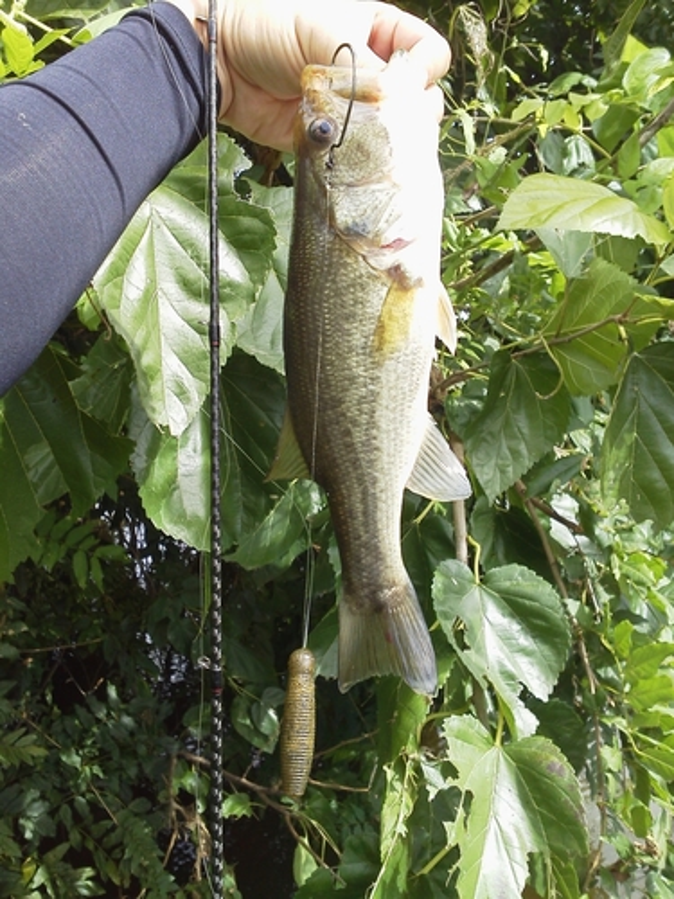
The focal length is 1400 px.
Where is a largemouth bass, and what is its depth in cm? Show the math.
Pixel: (367, 344)
Edge pixels: (362, 69), (378, 673)
Apparent span = sqrt((378 - 362)^2 + (673 - 69)^2) = 604 px
Physical span ≈ 28.1 cm
Distance from the camera = focal length * physical span / apparent span = 1400 * 28.1 / 604 = 65.1 cm
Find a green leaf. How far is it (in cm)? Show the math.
Pixel: (180, 283)
Edge pixels: (151, 419), (223, 135)
Apparent span = sqrt((223 - 151)^2 + (419 - 135)^2) = 293 px
Physical span ≈ 14.3 cm
Distance from the camera = focal length * physical span / apparent span = 1400 * 14.3 / 293 = 68.3 cm
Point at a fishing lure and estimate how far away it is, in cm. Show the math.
Pixel: (299, 723)
Edge pixels: (293, 797), (304, 648)
Apparent span = sqrt((304 - 293)^2 + (797 - 648)^2) = 149 px
Physical span ≈ 6.6 cm
Distance from the camera = focal length * physical span / apparent span = 1400 * 6.6 / 149 = 62.0 cm
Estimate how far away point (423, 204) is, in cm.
64.3
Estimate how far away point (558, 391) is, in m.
0.796
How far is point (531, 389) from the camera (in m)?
0.797
